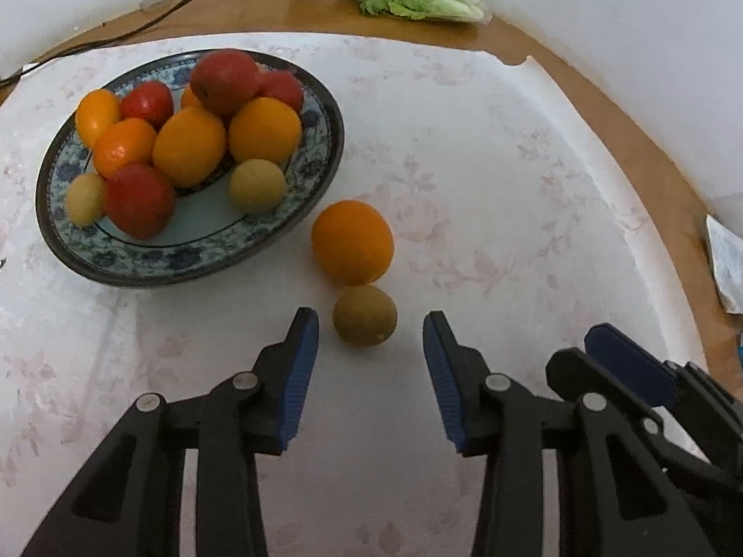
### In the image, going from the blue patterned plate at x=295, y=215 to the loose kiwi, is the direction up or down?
down

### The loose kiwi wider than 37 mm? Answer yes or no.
no

